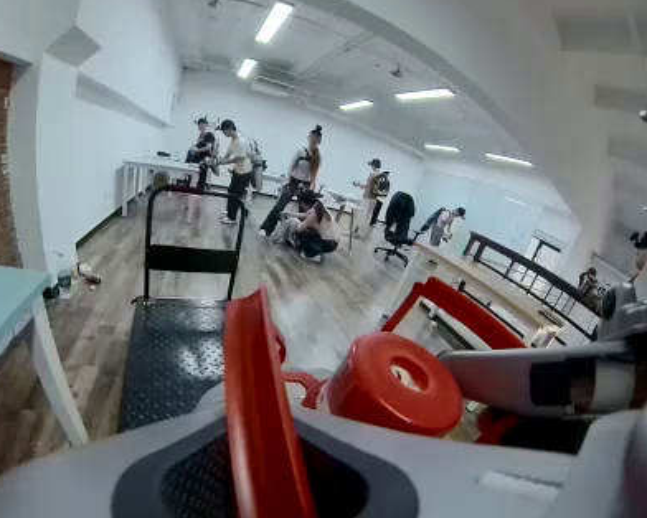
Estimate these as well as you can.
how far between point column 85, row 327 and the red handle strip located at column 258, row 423 Straight line: 1.5 meters.
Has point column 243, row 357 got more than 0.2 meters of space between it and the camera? no
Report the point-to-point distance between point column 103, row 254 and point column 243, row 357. Roughly 2.4 meters in a straight line.
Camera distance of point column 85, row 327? Maybe 0.9 meters.
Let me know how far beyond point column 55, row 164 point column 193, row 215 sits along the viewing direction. Roughly 2.5 meters farther from the camera.
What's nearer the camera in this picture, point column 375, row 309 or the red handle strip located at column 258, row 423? The red handle strip located at column 258, row 423 is closer.
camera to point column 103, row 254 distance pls Depth: 1.6 meters.
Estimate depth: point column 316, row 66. 4.8 meters.
